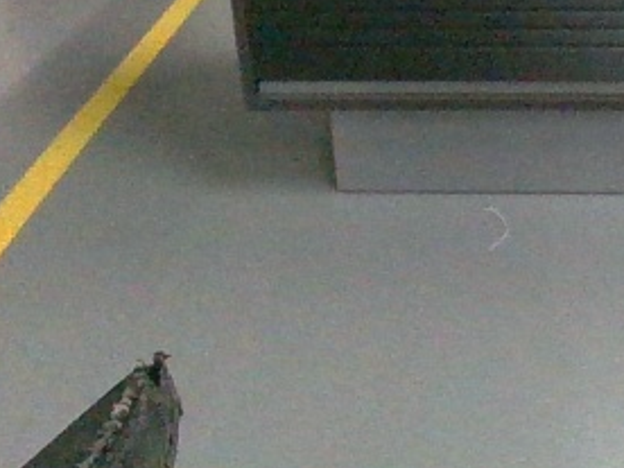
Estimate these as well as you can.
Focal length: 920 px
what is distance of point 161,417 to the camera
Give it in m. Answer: 0.102 meters
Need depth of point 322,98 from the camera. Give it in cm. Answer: 109.1 centimeters
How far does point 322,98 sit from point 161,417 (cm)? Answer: 100.6 centimeters
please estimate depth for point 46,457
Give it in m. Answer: 0.089 meters
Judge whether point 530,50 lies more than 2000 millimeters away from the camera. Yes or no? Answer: No
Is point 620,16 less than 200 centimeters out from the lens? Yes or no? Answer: Yes
